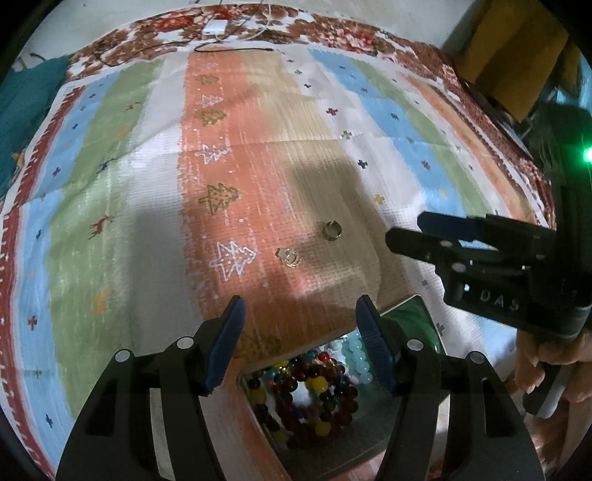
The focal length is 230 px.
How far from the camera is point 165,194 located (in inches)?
8.15

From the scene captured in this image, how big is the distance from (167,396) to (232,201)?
0.198 m

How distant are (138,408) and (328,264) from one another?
0.194 m

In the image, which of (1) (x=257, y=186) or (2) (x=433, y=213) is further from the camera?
(1) (x=257, y=186)

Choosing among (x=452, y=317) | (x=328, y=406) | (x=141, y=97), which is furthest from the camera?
(x=141, y=97)

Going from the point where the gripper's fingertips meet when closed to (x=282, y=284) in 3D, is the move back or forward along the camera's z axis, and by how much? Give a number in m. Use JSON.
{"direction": "forward", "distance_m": 0.068}

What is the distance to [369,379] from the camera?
0.173 m

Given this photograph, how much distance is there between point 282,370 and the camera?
6.35 inches

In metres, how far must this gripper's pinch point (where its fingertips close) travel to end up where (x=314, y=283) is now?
0.077

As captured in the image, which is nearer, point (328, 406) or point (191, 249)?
point (328, 406)

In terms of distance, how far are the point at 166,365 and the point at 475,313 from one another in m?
0.126

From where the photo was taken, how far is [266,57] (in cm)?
38.8

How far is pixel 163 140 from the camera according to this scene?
226 mm

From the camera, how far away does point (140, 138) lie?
0.224 m

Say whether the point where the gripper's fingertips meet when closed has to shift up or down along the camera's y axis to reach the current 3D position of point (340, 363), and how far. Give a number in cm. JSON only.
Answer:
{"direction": "down", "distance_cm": 6.8}

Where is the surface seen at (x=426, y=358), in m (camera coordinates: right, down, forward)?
(0.045, 0.040, 0.064)

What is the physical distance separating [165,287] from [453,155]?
0.549 metres

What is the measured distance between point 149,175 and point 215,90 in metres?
0.203

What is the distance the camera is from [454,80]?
0.685 metres

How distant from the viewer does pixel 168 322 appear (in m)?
0.158

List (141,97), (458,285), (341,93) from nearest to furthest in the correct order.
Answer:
(458,285), (141,97), (341,93)

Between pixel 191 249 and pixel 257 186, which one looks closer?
pixel 191 249

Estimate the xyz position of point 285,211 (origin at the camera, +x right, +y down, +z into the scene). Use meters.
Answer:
(-0.015, -0.034, 0.232)

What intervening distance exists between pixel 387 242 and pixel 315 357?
109mm

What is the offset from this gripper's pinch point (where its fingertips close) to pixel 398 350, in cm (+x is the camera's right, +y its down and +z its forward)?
(3.7, 0.5, -5.8)

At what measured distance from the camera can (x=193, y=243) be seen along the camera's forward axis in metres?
0.195

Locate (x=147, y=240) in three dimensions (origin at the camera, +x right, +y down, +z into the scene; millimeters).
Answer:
(-147, -4, 183)
